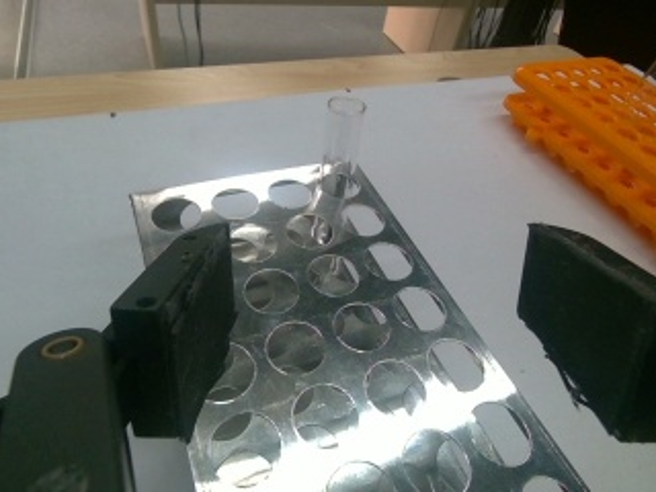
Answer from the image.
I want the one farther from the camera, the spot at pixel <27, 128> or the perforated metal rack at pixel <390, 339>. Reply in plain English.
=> Of the spot at pixel <27, 128> and the perforated metal rack at pixel <390, 339>, the more remote from the camera is the spot at pixel <27, 128>.
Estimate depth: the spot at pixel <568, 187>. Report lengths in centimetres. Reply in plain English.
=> From the lens, the spot at pixel <568, 187> is about 35.0 cm away.
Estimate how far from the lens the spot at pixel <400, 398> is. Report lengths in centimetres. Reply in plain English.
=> In camera coordinates, the spot at pixel <400, 398> has a depth of 13.4 cm.
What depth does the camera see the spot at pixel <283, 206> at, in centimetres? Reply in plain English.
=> The distance between the lens and the spot at pixel <283, 206> is 18.4 cm.
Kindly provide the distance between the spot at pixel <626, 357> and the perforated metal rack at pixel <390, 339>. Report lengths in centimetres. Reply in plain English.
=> The vector from the spot at pixel <626, 357> to the perforated metal rack at pixel <390, 339> has a length of 8.2 cm.
